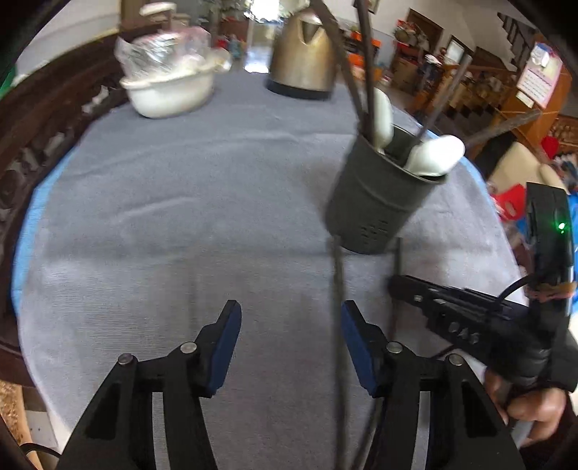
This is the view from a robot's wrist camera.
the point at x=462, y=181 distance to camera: 32.1cm
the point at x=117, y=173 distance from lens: 20.4cm
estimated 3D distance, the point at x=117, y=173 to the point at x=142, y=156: 4.1cm
